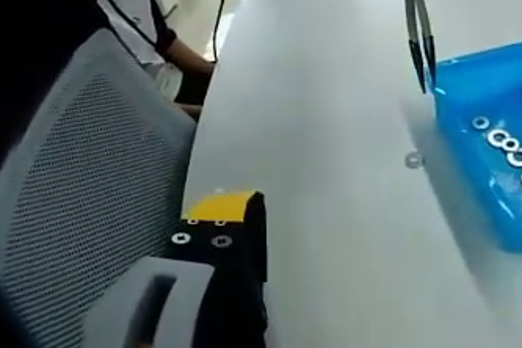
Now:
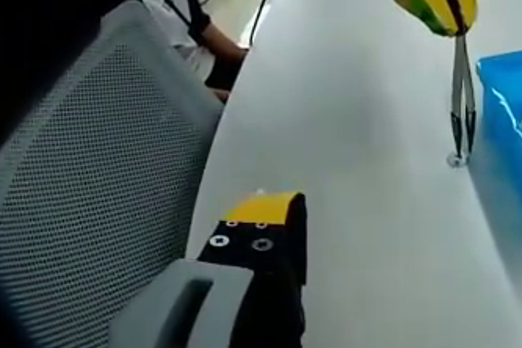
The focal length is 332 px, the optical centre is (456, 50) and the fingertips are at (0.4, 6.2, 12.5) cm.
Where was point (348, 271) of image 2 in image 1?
[318, 273]
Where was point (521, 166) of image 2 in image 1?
[472, 163]
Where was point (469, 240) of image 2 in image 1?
[429, 235]
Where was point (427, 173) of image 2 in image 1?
[386, 177]
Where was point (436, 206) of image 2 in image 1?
[396, 206]
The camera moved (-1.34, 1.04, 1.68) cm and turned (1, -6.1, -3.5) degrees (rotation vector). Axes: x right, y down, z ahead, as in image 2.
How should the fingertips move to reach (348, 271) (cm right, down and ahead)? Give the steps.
Match in image 1: (318, 273)
Lens distortion: too large to triangulate
Depth ~ 16.2 cm
Right of the camera ~ -6.6 cm
Down from the camera ~ 13.5 cm
From the fingertips = (right, down, depth) - fingertips = (-6.6, 13.5, 16.2) - (0.4, 6.2, 12.5) = (-7.0, 7.3, 3.7) cm
Between the fingers? no
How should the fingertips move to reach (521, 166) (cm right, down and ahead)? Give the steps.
Match in image 1: (472, 163)
Lens distortion: too large to triangulate
Depth ~ 20.5 cm
Right of the camera ~ 4.2 cm
Down from the camera ~ 7.6 cm
From the fingertips = (right, down, depth) - fingertips = (4.2, 7.6, 20.5) - (0.4, 6.2, 12.5) = (3.8, 1.4, 8.0) cm
Between the fingers? no
